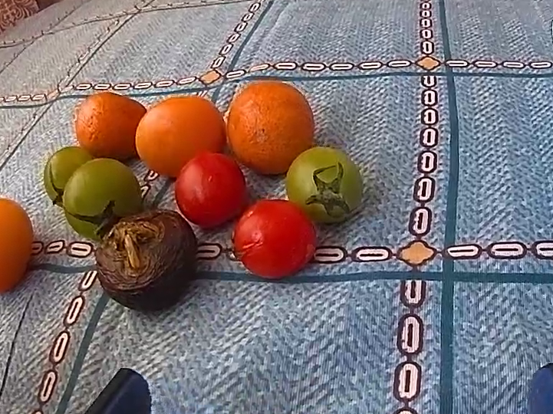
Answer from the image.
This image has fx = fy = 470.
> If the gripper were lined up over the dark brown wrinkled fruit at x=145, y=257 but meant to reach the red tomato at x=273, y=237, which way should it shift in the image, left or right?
Right
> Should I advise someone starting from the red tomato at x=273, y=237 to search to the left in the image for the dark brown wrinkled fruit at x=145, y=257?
Yes
